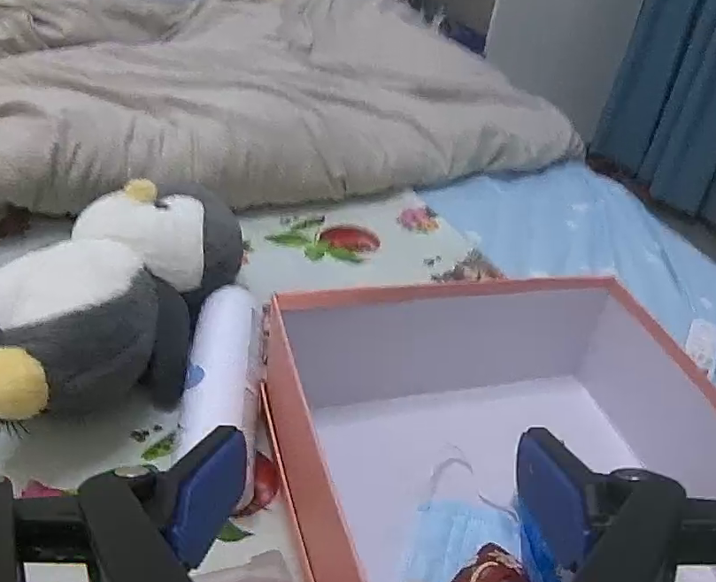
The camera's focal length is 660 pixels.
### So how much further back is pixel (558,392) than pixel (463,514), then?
Roughly 13.9 centimetres.

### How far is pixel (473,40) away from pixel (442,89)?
Roughly 103.8 centimetres.

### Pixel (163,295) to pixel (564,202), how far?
Roughly 64.0 centimetres.

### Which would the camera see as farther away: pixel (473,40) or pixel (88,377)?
Pixel (473,40).

